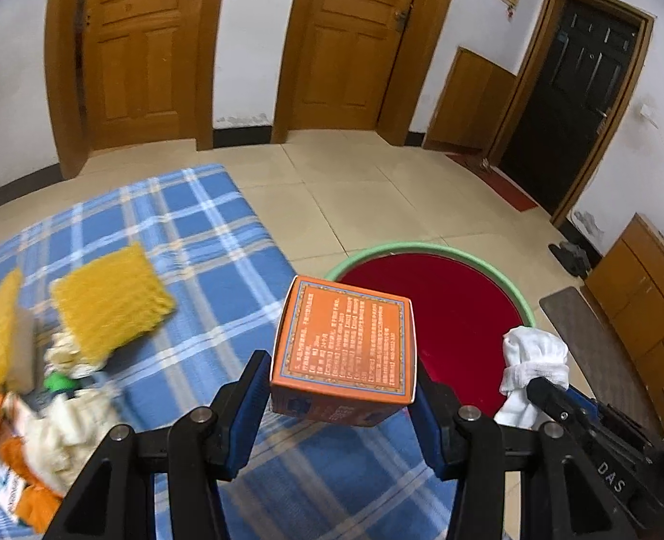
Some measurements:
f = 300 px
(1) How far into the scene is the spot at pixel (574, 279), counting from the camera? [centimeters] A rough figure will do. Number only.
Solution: 135
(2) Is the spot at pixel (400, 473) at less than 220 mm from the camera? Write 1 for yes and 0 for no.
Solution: 1
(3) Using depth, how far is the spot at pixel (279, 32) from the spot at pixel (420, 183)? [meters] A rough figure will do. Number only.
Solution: 1.19
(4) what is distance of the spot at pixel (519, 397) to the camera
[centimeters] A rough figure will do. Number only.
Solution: 16
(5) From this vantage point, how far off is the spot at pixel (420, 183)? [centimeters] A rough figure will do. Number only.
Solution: 166
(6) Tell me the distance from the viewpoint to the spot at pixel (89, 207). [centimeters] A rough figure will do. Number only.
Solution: 26
